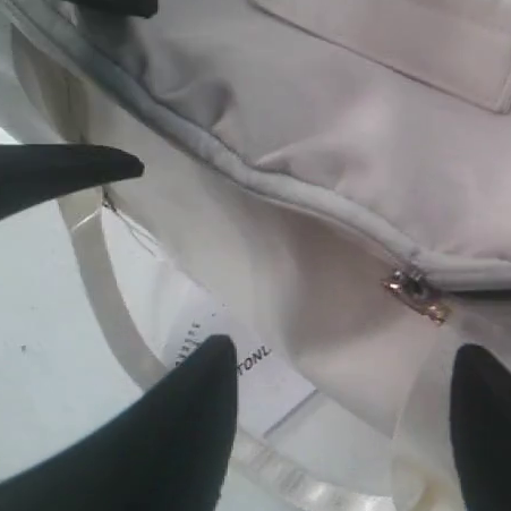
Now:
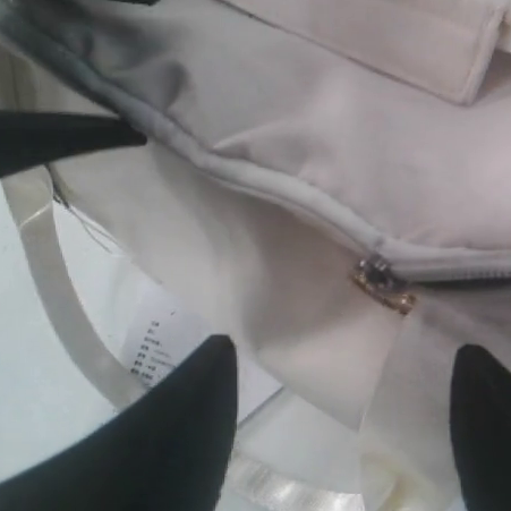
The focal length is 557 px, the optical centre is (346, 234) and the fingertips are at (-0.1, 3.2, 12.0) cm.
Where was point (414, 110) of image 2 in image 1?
[447, 121]
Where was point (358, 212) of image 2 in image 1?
[393, 224]
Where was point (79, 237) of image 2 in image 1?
[126, 240]
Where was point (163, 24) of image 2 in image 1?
[212, 41]
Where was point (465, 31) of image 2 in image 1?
[503, 37]
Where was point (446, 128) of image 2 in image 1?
[479, 139]
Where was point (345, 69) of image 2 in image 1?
[385, 79]
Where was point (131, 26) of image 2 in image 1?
[181, 45]
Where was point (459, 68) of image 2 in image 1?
[496, 76]
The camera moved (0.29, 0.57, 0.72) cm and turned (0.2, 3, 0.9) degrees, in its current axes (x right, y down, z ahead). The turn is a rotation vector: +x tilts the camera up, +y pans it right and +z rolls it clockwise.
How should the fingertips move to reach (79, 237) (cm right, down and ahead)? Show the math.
In image 1: (126, 240)
Lens distortion: small, but the point shifts too little to triangulate reliably
Estimated depth ≈ 32.0 cm
Right of the camera = (x - centre x) · depth / focal length = (79 - 346) · 32.0 / 557 = -15.3 cm
Down from the camera = (y - centre y) · depth / focal length = (237 - 234) · 32.0 / 557 = 0.2 cm
Offset = (right, down, depth) - fingertips = (-15.3, 0.2, 32.0) - (-0.1, 3.2, 12.0) = (-15.2, -3.0, 20.0) cm
Would closing now pinch that exact spot? no
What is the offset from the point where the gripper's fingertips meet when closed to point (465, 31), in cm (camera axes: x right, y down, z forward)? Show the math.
In image 1: (503, 37)
Lens distortion: small
With the camera's turn undone = (503, 37) rotated by (-0.2, -3, -0.9) degrees = (469, 40)
Parallax in y = 40 - 31 = 9 px, too small to triangulate
Estimated depth ≈ 19.6 cm
Right of the camera = (x - centre x) · depth / focal length = (465 - 346) · 19.6 / 557 = 4.2 cm
Down from the camera = (y - centre y) · depth / focal length = (31 - 234) · 19.6 / 557 = -7.1 cm
Offset = (right, down, depth) - fingertips = (4.2, -7.1, 19.6) - (-0.1, 3.2, 12.0) = (4.3, -10.3, 7.6) cm
Would closing now pinch that exact spot? no
